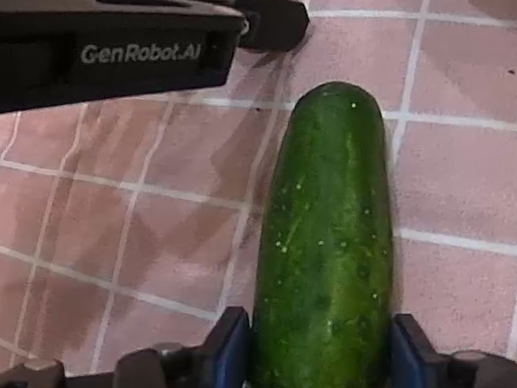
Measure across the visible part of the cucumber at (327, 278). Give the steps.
Real size ≈ 3.2 cm
Endpoints: (257, 275), (392, 281)
Size in pixels = √((392 − 257)² + (281 − 275)²) = 135 px
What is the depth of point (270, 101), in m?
0.21
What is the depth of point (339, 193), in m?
0.14
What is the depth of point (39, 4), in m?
0.10
